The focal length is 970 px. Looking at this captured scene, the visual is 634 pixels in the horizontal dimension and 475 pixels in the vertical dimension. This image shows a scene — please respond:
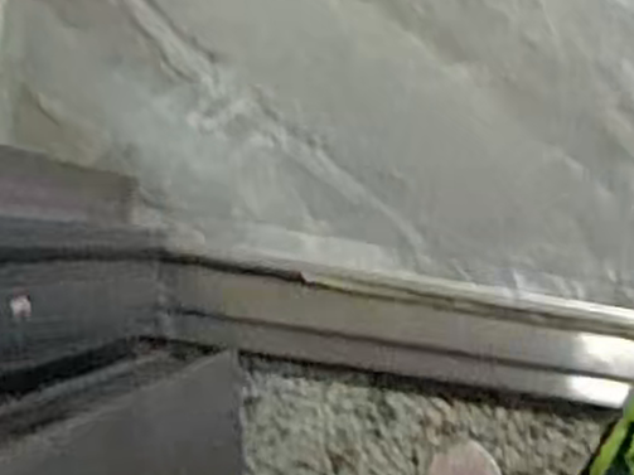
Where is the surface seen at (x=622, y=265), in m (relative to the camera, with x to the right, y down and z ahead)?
(0.380, 0.032, 1.172)

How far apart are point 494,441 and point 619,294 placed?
24.6 cm

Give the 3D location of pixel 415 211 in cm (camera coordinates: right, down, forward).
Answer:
(12.4, -3.2, 120.9)

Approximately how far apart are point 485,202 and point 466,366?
0.207 meters

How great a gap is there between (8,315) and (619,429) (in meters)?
0.508

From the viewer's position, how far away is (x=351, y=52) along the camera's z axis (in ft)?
3.994

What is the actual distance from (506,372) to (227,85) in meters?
0.481

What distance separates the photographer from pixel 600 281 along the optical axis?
1178 millimetres

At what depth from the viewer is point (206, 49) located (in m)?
1.242

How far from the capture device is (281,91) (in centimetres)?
123.1

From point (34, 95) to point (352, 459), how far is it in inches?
21.99

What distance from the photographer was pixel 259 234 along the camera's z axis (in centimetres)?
122.5

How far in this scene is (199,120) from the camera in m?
1.232

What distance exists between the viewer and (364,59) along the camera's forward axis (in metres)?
1.216

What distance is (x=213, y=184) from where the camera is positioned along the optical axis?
48.33 inches

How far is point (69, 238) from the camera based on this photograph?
93.9cm

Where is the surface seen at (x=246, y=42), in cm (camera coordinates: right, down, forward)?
(-7.3, -22.8, 123.5)
